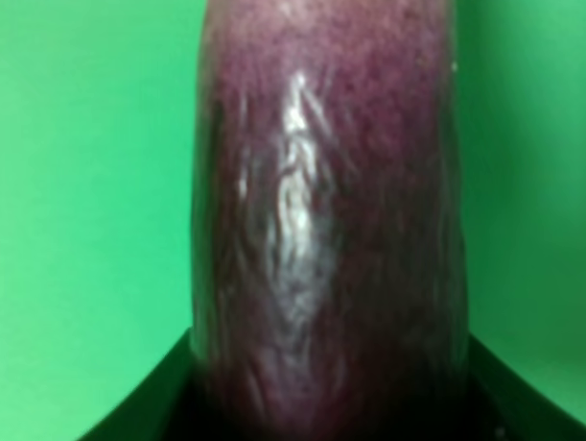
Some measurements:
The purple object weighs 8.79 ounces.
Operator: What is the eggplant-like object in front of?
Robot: A green surface
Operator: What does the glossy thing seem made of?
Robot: Vegetable flesh with shiny skin
Operator: what is distance of the eggplant at pixel 327,232 to the camera
[centimetres] Round it. Leave out the unit.
Robot: 8
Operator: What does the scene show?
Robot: A long, dark purple object that looks like an eggplant fills the middle of the view, with shiny, wrinkled skin. Behind it is a plain, bright green surface. Dark shapes, probably the gripper's fingers, show at the bottom on both sides.
Operator: Could you estimate how far the point at 36,60 is from the camera (centimetres)? Round it. Leave out the unit.
Robot: 18
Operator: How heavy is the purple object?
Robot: 8.79 ounces
